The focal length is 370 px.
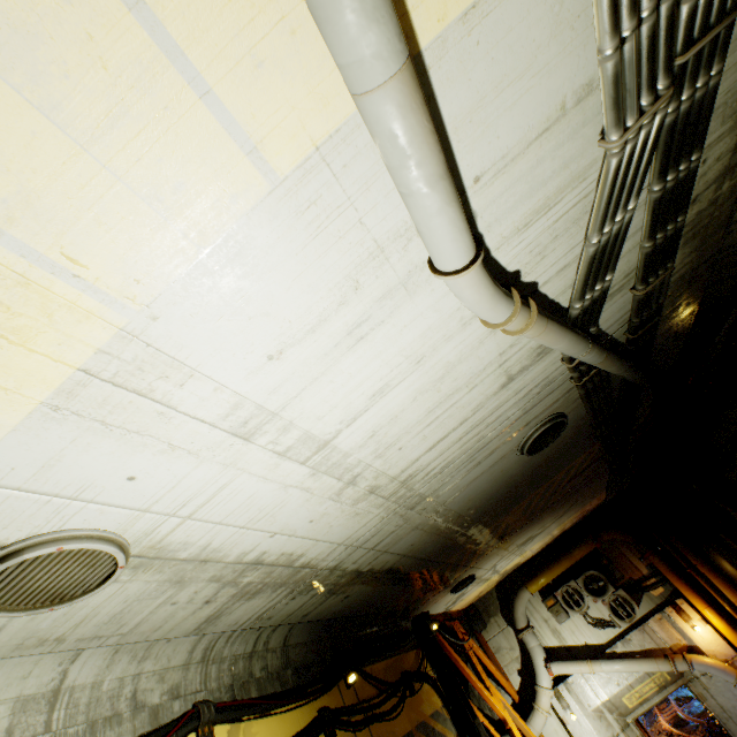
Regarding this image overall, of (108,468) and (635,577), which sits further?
(635,577)

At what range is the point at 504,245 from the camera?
8.27 feet

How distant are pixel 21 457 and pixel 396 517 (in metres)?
3.88

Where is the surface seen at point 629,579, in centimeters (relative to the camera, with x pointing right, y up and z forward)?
(862, -698, 1217)

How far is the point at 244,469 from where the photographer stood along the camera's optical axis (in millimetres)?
2715

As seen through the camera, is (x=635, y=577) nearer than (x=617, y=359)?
No

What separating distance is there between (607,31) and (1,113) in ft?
8.06

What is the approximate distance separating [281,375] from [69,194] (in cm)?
131

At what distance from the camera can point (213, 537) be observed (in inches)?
121

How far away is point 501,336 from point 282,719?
18.1 ft

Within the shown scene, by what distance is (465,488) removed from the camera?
5.31m

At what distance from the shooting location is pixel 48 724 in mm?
3018

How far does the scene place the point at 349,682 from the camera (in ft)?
20.0

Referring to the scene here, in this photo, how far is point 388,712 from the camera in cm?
632

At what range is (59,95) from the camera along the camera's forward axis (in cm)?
115

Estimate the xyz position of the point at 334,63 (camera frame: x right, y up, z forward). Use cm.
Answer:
(-13, 118, 143)

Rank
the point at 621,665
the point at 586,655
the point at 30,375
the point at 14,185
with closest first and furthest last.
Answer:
1. the point at 14,185
2. the point at 30,375
3. the point at 621,665
4. the point at 586,655

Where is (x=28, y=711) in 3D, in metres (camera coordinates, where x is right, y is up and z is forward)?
(-2.73, -2.75, 2.96)

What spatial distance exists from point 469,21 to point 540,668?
15755mm

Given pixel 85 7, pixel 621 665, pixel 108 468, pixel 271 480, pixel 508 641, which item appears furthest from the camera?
pixel 508 641

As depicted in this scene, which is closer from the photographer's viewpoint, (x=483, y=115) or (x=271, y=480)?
(x=483, y=115)

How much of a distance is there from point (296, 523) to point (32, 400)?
249cm

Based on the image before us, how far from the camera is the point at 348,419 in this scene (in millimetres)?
2932
